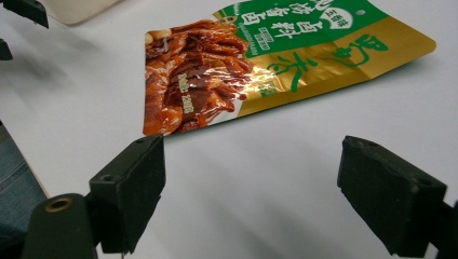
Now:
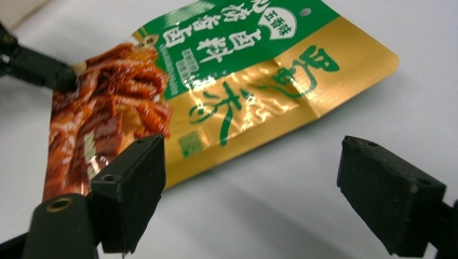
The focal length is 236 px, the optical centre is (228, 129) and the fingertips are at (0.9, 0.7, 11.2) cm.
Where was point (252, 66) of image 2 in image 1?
[315, 45]
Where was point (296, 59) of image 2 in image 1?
[352, 42]
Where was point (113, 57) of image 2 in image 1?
[198, 27]
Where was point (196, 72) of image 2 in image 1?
[271, 43]
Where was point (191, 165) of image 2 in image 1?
[269, 101]
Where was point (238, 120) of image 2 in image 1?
[305, 77]
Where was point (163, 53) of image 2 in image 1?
[242, 28]
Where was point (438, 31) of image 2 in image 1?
out of view
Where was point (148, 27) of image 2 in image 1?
[227, 10]
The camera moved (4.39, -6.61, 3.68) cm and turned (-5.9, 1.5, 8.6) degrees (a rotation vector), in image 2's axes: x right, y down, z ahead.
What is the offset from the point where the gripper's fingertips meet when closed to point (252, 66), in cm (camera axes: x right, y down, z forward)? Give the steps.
Same point in image 1: (315, 45)
Lens distortion: small
Without the rotation = (315, 45) rotated by (5.9, -1.5, -8.6) degrees = (296, 5)
Disparity in y = 5 − 66 = -61 px
Pixels from centre = 5 − 129 = -124 px
Depth = (focal length × move down − pixels from centre × move ahead) ÷ disparity = (236 × (-6.61) − (-124) × 3.68) ÷ (-61) = (-1559.96 − (-456.32)) ÷ (-61) = -1103.64 ÷ (-61) = 18.1 cm
Right of the camera = (x − centre x) × depth ÷ focal length = (252 − 228) × 18.1 ÷ 236 = 1.8 cm
Down from the camera = (y − centre y) × depth ÷ focal length = (66 − 129) × 18.1 ÷ 236 = -4.8 cm
Offset = (right, down, depth) − fingertips = (1.8, -4.8, 18.1) − (0.9, 0.7, 11.2) = (0.9, -5.5, 6.9) cm
Would the fingertips close on that exact spot? no
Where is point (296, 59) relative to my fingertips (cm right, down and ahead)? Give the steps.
Same point in image 1: (352, 42)
Lens distortion: small
Without the rotation = (352, 42) rotated by (5.9, -1.5, -8.6) degrees = (333, -4)
Disparity in y = -4 − 59 = -63 px
Pixels from centre = -4 − 129 = -133 px
Depth = (focal length × move down − pixels from centre × move ahead) ÷ disparity = (236 × (-6.61) − (-133) × 3.68) ÷ (-63) = (-1559.96 − (-489.44)) ÷ (-63) = -1070.52 ÷ (-63) = 17.0 cm
Right of the camera = (x − centre x) × depth ÷ focal length = (296 − 228) × 17.0 ÷ 236 = 4.9 cm
Down from the camera = (y − centre y) × depth ÷ focal length = (59 − 129) × 17.0 ÷ 236 = -5.0 cm
Offset = (right, down, depth) − fingertips = (4.9, -5.0, 17.0) − (0.9, 0.7, 11.2) = (4.0, -5.7, 5.8) cm
Would the fingertips close on that exact spot? no
